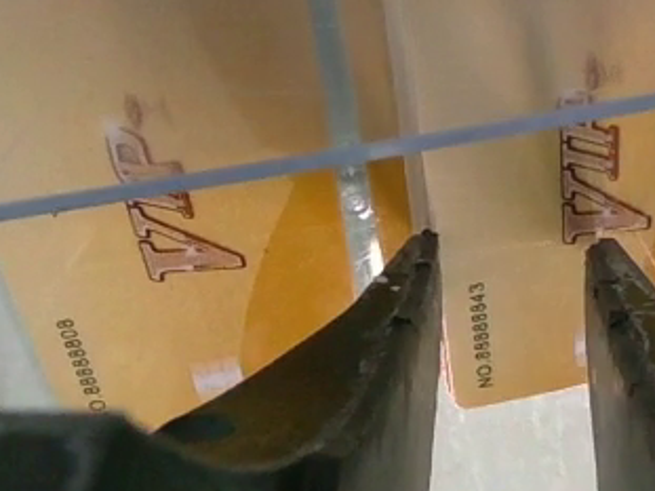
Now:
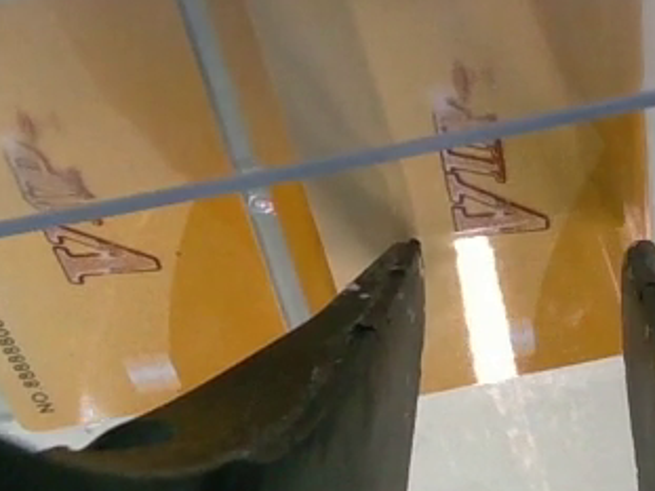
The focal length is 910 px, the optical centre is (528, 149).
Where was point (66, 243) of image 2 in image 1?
[153, 237]
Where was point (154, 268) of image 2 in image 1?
[239, 266]
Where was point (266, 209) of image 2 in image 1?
[362, 213]
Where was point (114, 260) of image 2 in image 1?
[199, 256]
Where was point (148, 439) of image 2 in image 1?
on the gripper
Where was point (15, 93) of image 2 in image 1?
[120, 80]
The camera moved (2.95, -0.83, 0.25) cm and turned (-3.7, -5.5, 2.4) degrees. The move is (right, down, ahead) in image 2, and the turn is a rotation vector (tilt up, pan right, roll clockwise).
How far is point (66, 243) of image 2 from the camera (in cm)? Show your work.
Match in image 1: (153, 237)
Lens distortion: small
Corrected for the turn = (153, 237) rotated by (3.7, 5.5, -2.4) degrees = (256, 189)
Disparity in x = 256 - 66 = 190 px
Pixels from centre = 256 - 528 = -272 px
Depth = (focal length · move right - pixels from centre · move ahead) / disparity = (910 · 2.95 - (-272) · 0.25) / 190 = (2684.5 - (-68)) / 190 = 2752.5 / 190 = 14.5 cm
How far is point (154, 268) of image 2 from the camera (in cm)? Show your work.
Match in image 1: (239, 266)
Lens distortion: small
Corrected for the turn = (239, 266) rotated by (3.7, 5.5, -2.4) degrees = (338, 214)
Disparity in x = 338 - 154 = 184 px
Pixels from centre = 338 - 528 = -190 px
Depth = (focal length · move right - pixels from centre · move ahead) / disparity = (910 · 2.95 - (-190) · 0.25) / 184 = (2684.5 - (-47.5)) / 184 = 2732 / 184 = 14.8 cm
